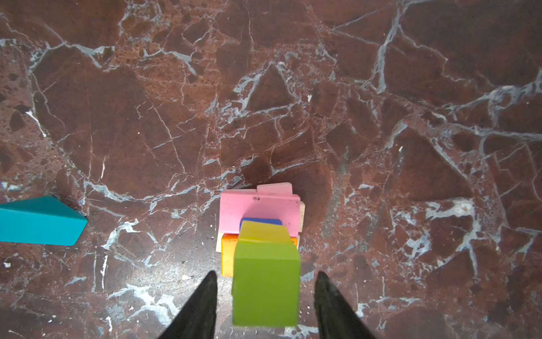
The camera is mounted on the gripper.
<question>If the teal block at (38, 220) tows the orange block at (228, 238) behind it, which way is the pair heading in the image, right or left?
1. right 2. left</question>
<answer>2</answer>
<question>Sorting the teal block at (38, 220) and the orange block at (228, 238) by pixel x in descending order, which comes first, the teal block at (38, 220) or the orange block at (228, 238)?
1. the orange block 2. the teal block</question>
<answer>1</answer>
